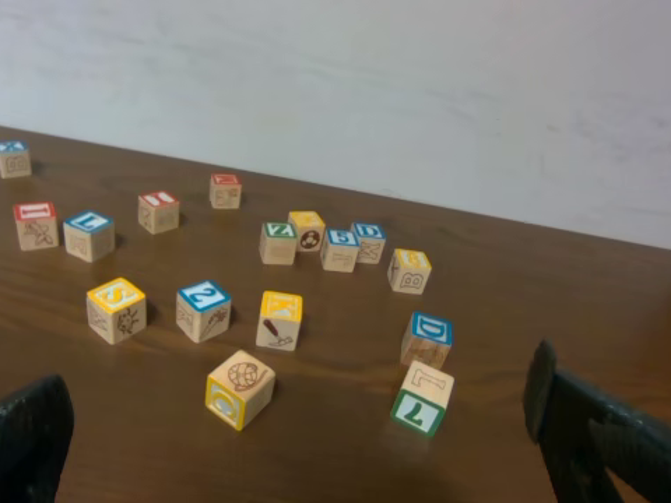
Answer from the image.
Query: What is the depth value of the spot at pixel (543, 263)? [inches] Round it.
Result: 22 in or so.
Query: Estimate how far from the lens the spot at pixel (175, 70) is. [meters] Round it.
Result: Its depth is about 0.54 m.
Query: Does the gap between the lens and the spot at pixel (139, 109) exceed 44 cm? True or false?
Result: True.
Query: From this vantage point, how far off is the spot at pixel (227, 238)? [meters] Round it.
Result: 0.45 m or so.
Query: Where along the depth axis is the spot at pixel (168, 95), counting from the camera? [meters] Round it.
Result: I'd estimate 0.56 m.
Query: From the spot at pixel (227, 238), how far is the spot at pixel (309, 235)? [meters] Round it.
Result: It's about 0.08 m.
